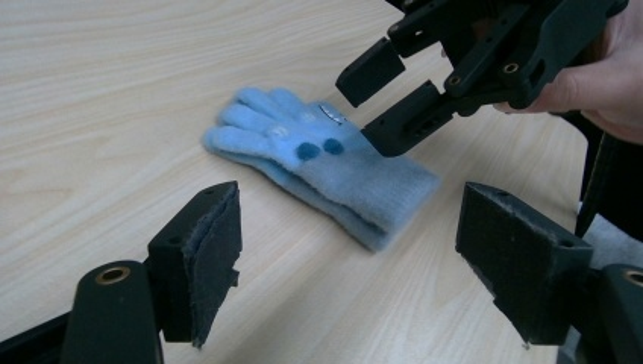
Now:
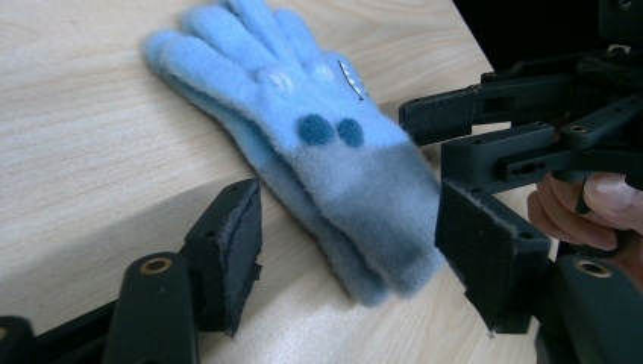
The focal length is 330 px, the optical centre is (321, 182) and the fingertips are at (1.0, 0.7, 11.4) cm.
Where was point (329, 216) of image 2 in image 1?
[331, 197]
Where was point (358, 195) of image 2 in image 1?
[349, 180]
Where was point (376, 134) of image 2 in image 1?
[354, 141]
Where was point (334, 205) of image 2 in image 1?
[331, 190]
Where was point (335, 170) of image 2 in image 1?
[327, 170]
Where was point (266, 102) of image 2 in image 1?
[274, 145]
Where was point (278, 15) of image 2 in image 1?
[272, 94]
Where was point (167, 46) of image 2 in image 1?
[214, 135]
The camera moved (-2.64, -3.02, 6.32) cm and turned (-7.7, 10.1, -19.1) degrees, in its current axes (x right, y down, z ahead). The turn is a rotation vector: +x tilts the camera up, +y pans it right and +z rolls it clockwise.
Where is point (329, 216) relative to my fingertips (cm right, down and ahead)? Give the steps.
Same point in image 1: (331, 197)
Lens distortion: small
Without the rotation = (331, 197) rotated by (7.7, -10.1, 19.1) degrees = (275, 146)
Parallax in y = 146 - 216 = -70 px
Pixels from centre = 146 - 182 = -36 px
Depth = (focal length * move down - pixels from centre * move ahead) / parallax = (330 * (-3.02) - (-36) * 6.32) / (-70) = (-996.6 - (-227.52)) / (-70) = -769.08 / (-70) = 11.0 cm
Right of the camera = (x - centre x) * depth / focal length = (329 - 321) * 11.0 / 330 = 0.3 cm
Down from the camera = (y - centre y) * depth / focal length = (216 - 182) * 11.0 / 330 = 1.1 cm
From the fingertips = (right, down, depth) - fingertips = (0.3, 1.1, 11.0) - (1.0, 0.7, 11.4) = (-0.7, 0.4, -0.4) cm
If I closed now, would that point be between the fingertips? yes
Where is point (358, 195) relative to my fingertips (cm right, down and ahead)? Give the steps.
Same point in image 1: (349, 180)
Lens distortion: small
Without the rotation = (349, 180) rotated by (7.7, -10.1, 19.1) degrees = (298, 136)
Parallax in x = 298 - 358 = -60 px
Pixels from centre = 298 - 321 = -23 px
Depth = (focal length * move right - pixels from centre * move ahead) / parallax = (330 * (-2.64) - (-23) * 6.32) / (-60) = (-871.2 - (-145.36)) / (-60) = -725.84 / (-60) = 12.1 cm
Right of the camera = (x - centre x) * depth / focal length = (358 - 321) * 12.1 / 330 = 1.4 cm
Down from the camera = (y - centre y) * depth / focal length = (195 - 182) * 12.1 / 330 = 0.5 cm
From the fingertips = (right, down, depth) - fingertips = (1.4, 0.5, 12.1) - (1.0, 0.7, 11.4) = (0.4, -0.2, 0.7) cm
If I closed now, would that point be between the fingertips? maybe
